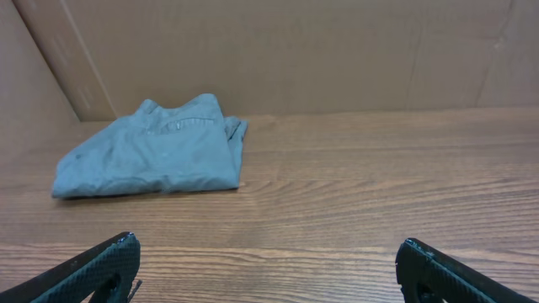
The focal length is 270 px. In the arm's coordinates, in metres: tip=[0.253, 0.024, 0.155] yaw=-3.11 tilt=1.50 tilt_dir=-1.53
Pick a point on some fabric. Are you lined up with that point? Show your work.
Fabric: at (167, 150)
Going straight down, the gripper lands: below the picture
Error right in the picture: about -0.173 m
Error up in the picture: about 0.316 m
Picture right, in the arm's axes = (cos(yaw), sin(yaw)) = (cos(-3.11), sin(-3.11)) = (-1.000, -0.032)
Picture up, in the arm's axes = (-sin(yaw), cos(yaw)) = (0.032, -1.000)
Move = error right * picture right + error up * picture up = -0.173 * (-1.000, -0.032) + 0.316 * (0.032, -1.000) = (0.183, -0.310) m
Goal = tip + move = (0.253, 0.024) + (0.183, -0.310) = (0.436, -0.286) m
Distance to move = sqrt(0.183^2 + (-0.310)^2) = 0.360 m
Lined up (within 0.02 m)? 0.360 >= 0.02, so no
